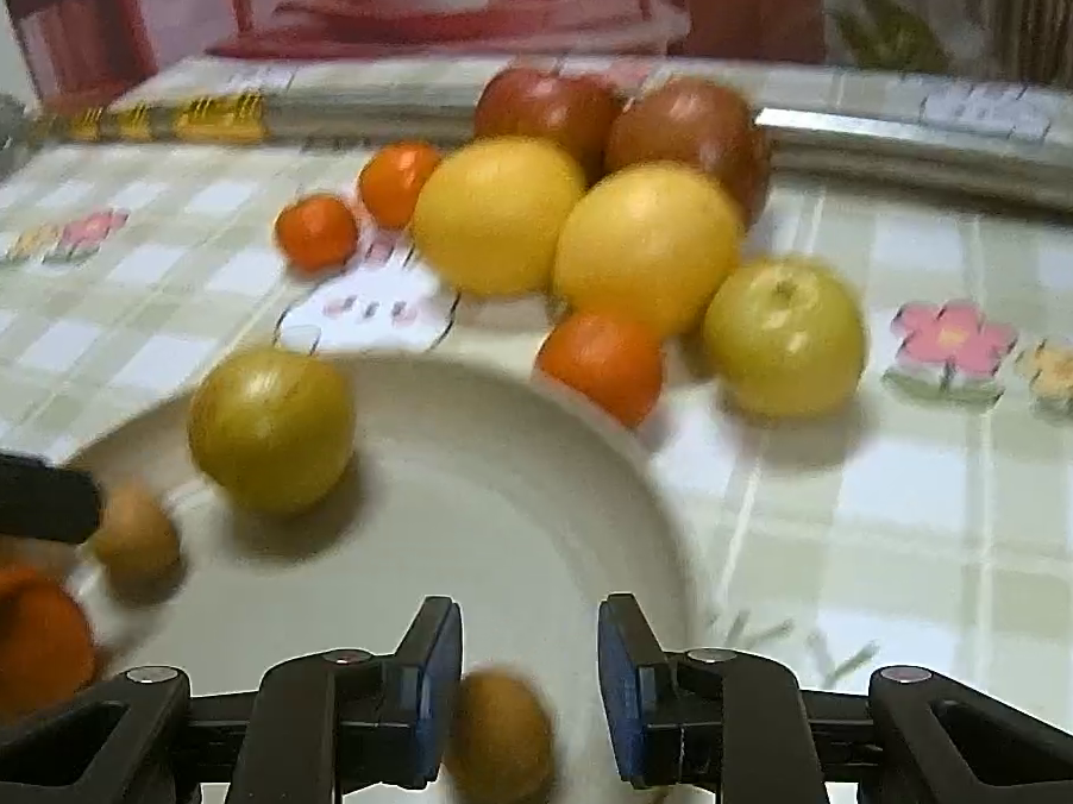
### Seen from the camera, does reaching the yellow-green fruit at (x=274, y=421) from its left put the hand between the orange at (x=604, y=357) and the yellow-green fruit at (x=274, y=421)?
no

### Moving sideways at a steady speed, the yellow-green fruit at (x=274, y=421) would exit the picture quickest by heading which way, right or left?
left

